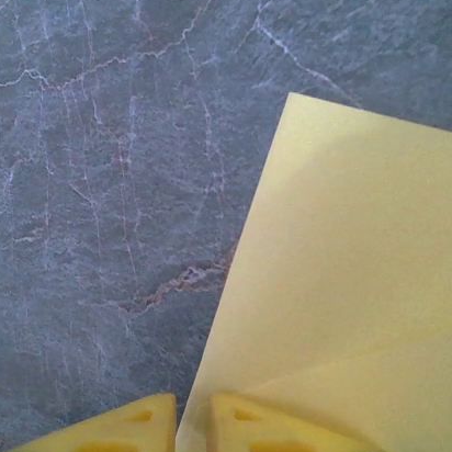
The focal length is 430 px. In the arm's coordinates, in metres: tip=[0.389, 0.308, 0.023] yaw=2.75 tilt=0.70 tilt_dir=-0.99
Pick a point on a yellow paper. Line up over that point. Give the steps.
Yellow paper: pixel (377, 315)
Spot straight below the gripper: (200, 409)
Offset right in the picture ≈ 0.037 m
Offset up in the picture ≈ 0.026 m
Picture right, in the arm's axes = (cos(yaw), sin(yaw)) = (cos(2.75), sin(2.75)) = (-0.924, 0.382)
Picture up, in the arm's axes = (-sin(yaw), cos(yaw)) = (-0.382, -0.924)
Move = offset right · picture right + offset up · picture up = 0.037 · (-0.924, 0.382) + 0.026 · (-0.382, -0.924) = (-0.044, -0.010) m
New position = tip + move = (0.389, 0.308) + (-0.044, -0.010) = (0.345, 0.298) m
Distance to move = √((-0.044)² + (-0.010)²) = 0.045 m
Already lined up (within 0.02 m)? 0.045 ≥ 0.02, so no
